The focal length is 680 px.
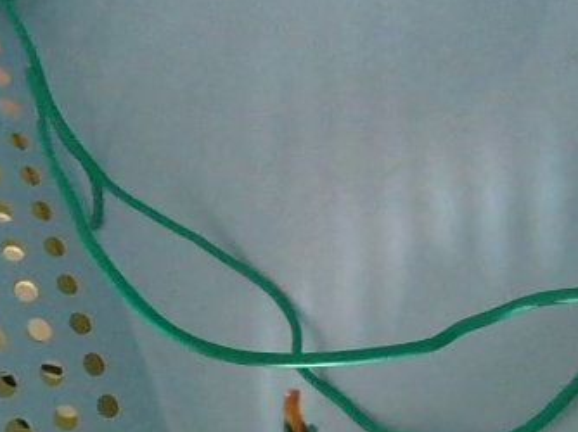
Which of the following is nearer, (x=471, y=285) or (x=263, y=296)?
(x=471, y=285)

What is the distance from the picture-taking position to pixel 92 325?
0.238 m

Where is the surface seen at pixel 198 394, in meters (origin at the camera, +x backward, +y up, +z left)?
(-0.229, -0.060, 0.030)

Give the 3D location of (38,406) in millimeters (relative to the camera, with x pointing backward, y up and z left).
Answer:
(-211, -59, 77)

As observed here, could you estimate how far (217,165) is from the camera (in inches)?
8.81

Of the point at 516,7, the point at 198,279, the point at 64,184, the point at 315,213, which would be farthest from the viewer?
the point at 64,184

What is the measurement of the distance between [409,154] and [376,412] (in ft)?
0.236

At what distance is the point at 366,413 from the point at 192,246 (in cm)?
8.1

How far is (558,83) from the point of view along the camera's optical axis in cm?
15.9

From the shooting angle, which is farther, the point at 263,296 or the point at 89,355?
the point at 89,355

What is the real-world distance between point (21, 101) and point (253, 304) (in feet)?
0.420

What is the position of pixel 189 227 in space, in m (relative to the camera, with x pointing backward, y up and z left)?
(-0.231, -0.004, 0.033)

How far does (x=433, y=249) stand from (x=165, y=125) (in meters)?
0.108

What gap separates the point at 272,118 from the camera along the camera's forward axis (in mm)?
210

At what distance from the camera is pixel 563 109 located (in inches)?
6.23

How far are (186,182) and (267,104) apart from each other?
42 millimetres

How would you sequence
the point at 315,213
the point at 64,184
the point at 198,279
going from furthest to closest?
the point at 64,184, the point at 198,279, the point at 315,213

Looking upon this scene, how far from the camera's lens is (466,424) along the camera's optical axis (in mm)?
173

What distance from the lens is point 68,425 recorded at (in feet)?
0.704

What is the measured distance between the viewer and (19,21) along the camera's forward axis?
283 mm

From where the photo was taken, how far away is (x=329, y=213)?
0.198 metres

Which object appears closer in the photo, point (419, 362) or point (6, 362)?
point (419, 362)

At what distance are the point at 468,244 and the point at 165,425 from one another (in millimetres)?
127
